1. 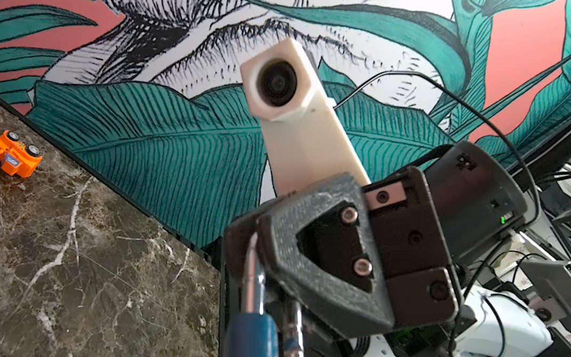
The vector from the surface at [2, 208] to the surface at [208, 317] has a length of 26.6 cm.
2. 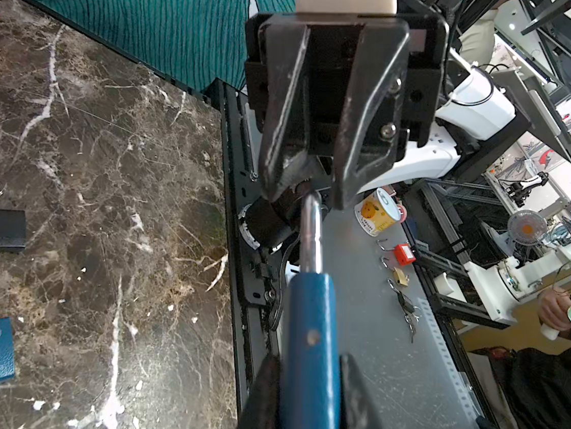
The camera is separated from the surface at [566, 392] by 78.8 cm.
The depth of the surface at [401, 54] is 13.4 cm.
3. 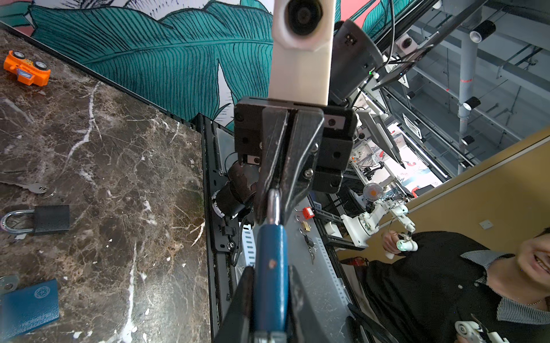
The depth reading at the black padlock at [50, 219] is 22.3 cm.
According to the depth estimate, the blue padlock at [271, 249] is 7.7 cm from the camera.
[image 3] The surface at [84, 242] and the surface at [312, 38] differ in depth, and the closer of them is the surface at [312, 38].
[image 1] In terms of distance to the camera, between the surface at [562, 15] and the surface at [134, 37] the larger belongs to the surface at [562, 15].
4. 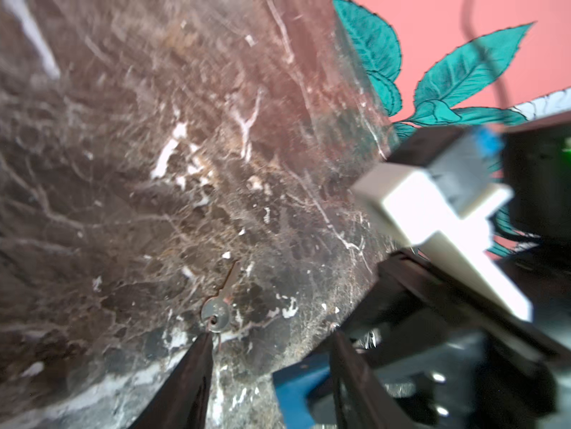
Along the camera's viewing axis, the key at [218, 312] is 14.4 cm out.
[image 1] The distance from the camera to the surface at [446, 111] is 60.6 cm.
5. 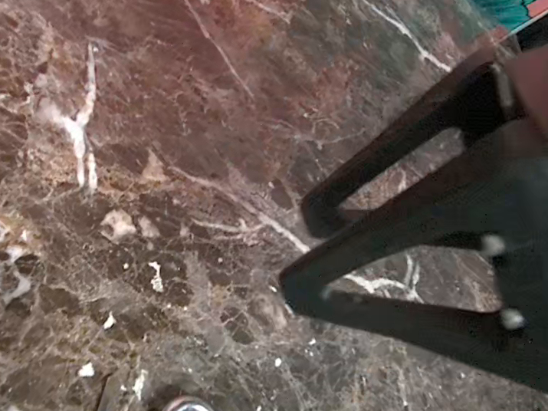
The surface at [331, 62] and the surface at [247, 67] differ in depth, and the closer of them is the surface at [247, 67].
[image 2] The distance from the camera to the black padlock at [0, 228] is 27.6 cm.
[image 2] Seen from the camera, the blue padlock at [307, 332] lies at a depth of 8.0 cm.
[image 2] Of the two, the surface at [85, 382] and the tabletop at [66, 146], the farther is the tabletop at [66, 146].
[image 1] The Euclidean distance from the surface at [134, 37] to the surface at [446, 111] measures 47.7 cm.
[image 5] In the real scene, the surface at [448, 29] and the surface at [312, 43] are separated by 27.1 cm, point to point.
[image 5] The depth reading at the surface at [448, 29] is 61.1 cm.
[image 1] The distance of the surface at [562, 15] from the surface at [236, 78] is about 46.5 cm.
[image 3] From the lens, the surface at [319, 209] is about 84.4 cm away.
